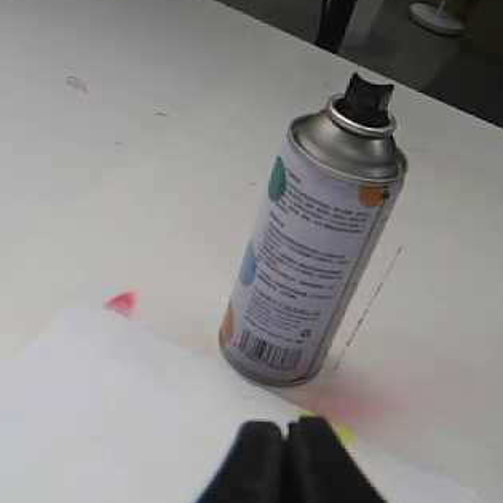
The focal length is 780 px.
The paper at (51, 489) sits 336 mm from the camera.
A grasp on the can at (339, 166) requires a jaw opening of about 58 mm.
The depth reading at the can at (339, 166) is 350 mm.
